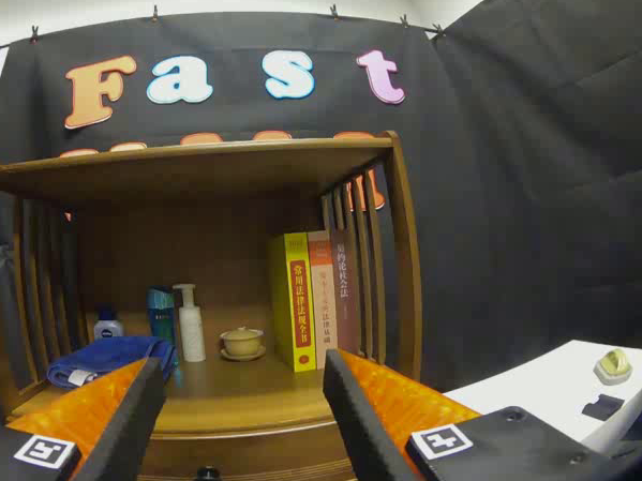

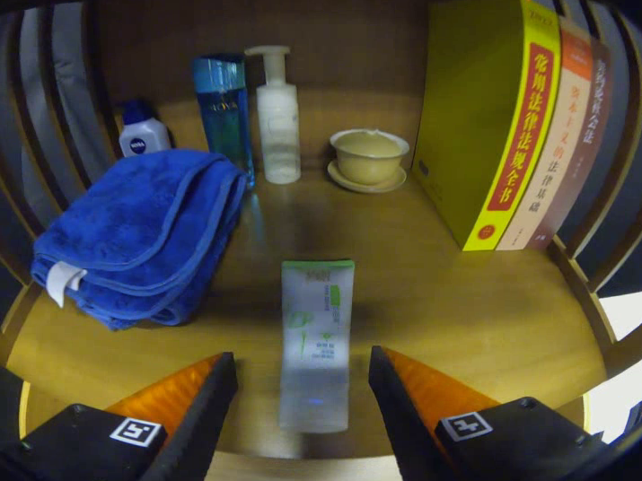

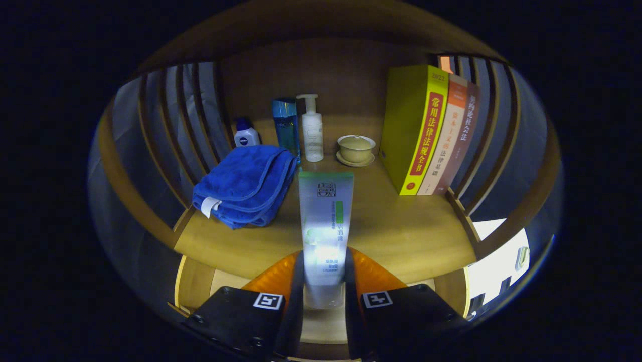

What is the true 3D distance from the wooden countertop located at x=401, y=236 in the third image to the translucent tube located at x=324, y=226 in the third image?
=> 16.9 cm.
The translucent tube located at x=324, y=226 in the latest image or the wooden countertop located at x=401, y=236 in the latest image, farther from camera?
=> The wooden countertop.
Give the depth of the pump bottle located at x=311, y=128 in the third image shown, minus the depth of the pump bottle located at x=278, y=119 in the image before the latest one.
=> 5.7 cm.
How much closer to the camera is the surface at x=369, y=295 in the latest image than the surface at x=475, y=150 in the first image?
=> 130.2 cm.
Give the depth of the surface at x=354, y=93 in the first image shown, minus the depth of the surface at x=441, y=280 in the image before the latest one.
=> 102.2 cm.
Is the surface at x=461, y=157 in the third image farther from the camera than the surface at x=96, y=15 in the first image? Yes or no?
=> No.
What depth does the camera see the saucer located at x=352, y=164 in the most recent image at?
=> 36.6 cm.
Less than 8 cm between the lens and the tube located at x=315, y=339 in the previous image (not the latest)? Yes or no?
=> No.
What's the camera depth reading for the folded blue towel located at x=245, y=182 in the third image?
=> 23.8 cm.
